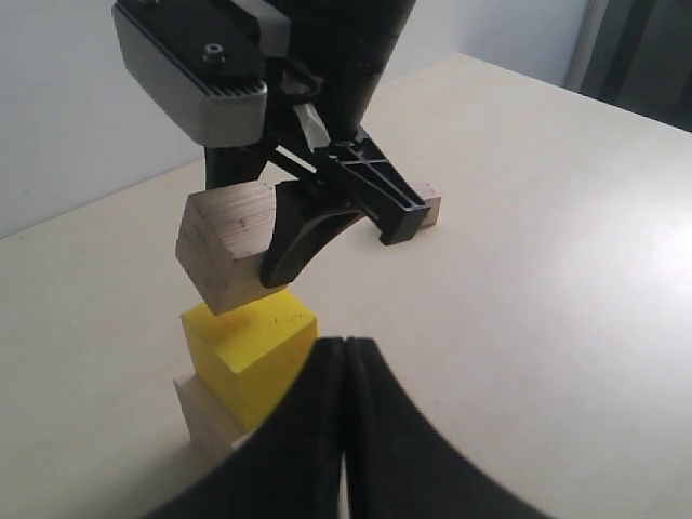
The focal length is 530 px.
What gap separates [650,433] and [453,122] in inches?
20.70

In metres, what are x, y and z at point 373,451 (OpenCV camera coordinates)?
(0.004, 0.030, 0.074)

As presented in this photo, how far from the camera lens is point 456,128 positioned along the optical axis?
2.670 feet

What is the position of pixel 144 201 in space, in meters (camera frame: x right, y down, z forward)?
(-0.245, -0.042, 0.658)

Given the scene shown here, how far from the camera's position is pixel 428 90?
915mm

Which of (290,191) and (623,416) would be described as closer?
(290,191)

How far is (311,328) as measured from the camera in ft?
1.06

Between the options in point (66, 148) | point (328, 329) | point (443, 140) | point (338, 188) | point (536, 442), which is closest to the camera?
point (338, 188)

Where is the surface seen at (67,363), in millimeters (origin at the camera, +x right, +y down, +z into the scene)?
(-241, 112, 470)

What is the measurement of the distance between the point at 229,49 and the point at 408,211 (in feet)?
0.32

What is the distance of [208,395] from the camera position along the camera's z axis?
1.151ft

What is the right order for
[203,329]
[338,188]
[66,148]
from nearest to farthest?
[338,188] → [203,329] → [66,148]

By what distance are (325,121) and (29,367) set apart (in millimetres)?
382

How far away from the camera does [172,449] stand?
409mm

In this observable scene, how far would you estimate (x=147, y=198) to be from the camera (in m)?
0.66

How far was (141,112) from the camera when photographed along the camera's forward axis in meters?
0.64

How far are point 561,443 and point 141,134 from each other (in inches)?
22.05

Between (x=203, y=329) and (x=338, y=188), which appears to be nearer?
(x=338, y=188)

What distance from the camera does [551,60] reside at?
52.60 inches

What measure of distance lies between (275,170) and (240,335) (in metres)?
0.44

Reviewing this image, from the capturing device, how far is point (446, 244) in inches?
23.59

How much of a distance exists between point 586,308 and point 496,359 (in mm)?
119

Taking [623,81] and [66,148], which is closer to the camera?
[66,148]
